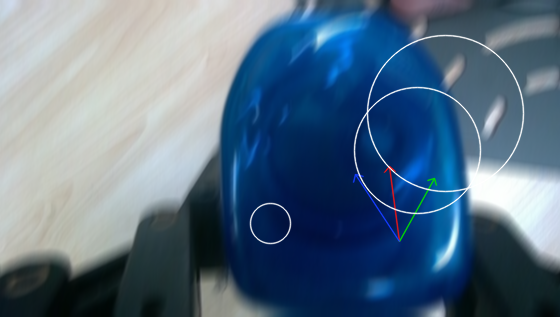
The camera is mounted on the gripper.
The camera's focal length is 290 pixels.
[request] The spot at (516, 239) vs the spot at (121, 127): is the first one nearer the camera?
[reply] Yes.
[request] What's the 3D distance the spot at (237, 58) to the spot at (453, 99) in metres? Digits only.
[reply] 0.163
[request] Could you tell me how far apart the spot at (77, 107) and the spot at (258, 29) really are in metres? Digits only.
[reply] 0.154
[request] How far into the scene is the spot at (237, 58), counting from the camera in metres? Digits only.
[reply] 0.222
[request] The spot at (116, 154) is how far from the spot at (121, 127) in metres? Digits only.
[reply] 0.022
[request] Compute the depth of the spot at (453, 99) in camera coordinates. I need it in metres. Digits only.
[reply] 0.205
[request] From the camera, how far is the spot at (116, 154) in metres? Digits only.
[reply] 0.213
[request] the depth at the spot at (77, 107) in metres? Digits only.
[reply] 0.223
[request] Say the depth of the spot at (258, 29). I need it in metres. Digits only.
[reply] 0.225
